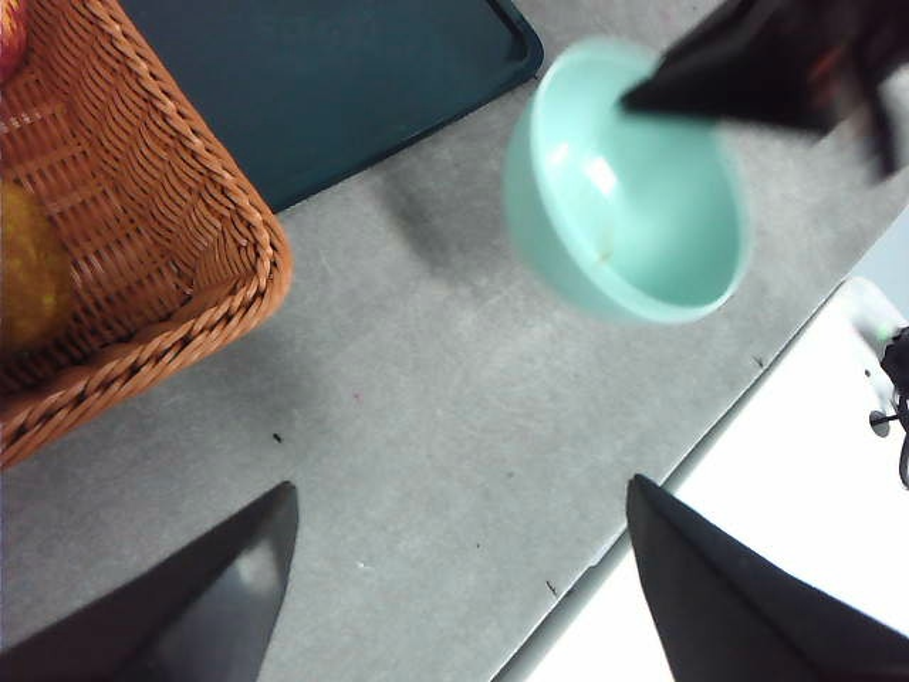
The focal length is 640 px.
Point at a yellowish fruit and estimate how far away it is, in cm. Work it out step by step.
Position in the image: (22, 272)
Opposite edges: (36, 199), (36, 344)
Span in pixels = 344 − 199 = 145 px
True span ≈ 5.8 cm
Depth = focal length × true span / span in pixels = 640 × 5.8 / 145 = 25.6 cm
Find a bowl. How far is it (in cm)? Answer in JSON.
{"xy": [632, 199], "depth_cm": 34.8}
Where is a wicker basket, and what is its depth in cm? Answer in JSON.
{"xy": [172, 213], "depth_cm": 29.3}
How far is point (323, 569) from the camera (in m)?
0.30
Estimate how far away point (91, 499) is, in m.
0.27
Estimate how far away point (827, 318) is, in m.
0.47
